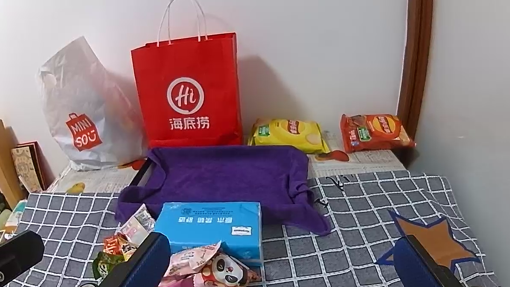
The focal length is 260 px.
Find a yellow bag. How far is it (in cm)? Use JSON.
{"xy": [304, 136], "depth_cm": 62.8}
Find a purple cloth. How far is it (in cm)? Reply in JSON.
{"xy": [271, 176], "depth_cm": 53.7}
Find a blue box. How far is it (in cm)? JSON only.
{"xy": [190, 224], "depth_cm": 34.3}
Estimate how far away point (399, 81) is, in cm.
69.7
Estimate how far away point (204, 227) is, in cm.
34.1
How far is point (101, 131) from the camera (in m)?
0.49
